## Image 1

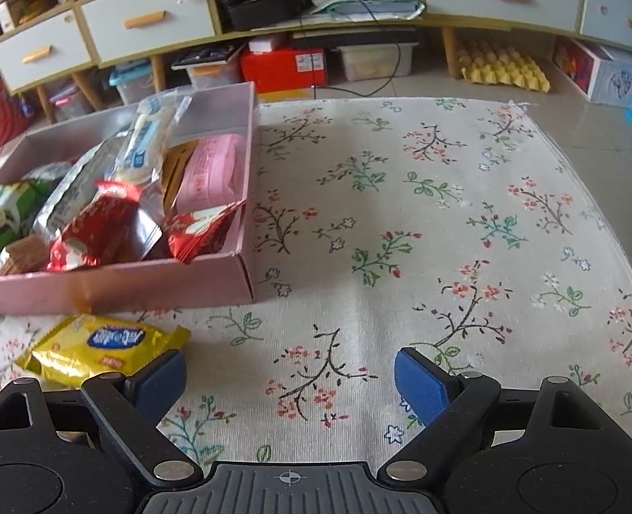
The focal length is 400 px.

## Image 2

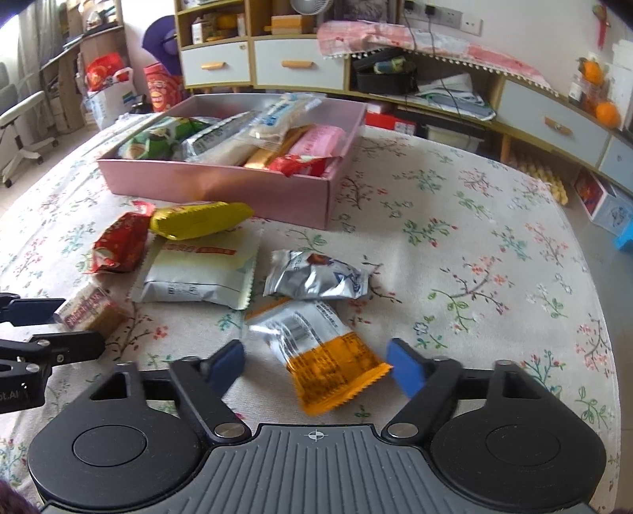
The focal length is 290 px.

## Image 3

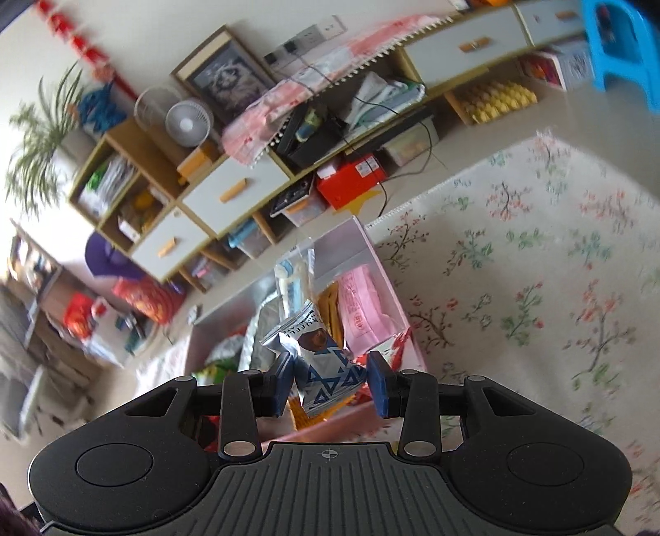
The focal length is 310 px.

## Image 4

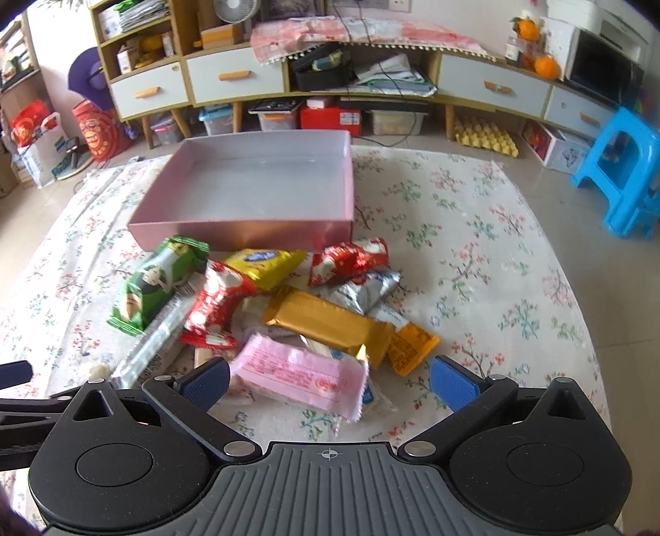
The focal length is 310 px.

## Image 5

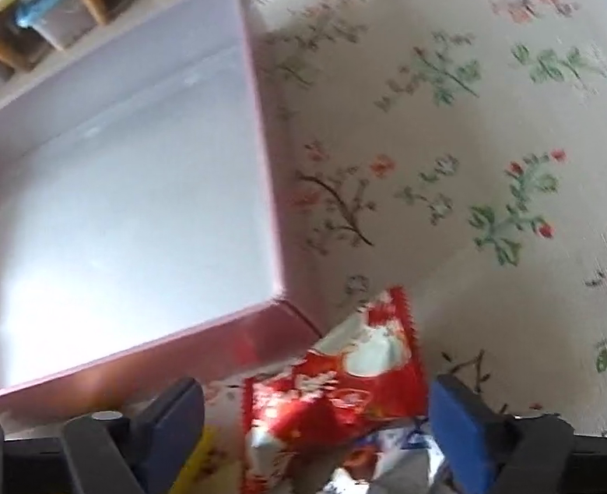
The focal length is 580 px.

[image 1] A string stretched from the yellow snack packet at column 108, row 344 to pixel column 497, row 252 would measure 23.8 centimeters.
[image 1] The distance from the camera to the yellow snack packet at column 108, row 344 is 18.4 centimeters.
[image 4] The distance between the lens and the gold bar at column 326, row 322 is 23.7 centimeters.
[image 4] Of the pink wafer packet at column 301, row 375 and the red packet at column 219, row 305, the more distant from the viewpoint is the red packet.
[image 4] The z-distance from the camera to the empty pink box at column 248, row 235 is 29.9 centimeters.
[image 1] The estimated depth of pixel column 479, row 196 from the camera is 27.2 centimeters.
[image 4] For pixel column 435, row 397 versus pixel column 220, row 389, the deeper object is pixel column 435, row 397.
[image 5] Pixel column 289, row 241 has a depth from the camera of 20.5 centimeters.
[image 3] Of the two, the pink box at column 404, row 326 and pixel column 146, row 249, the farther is pixel column 146, row 249.
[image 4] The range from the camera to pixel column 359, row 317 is 23.7 centimeters.
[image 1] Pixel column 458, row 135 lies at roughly 32.2 centimeters from the camera.
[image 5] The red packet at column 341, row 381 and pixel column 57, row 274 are 19.2 centimeters apart.
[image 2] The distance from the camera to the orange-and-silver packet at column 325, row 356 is 14.2 centimeters.
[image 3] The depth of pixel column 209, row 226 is 109.2 centimeters.
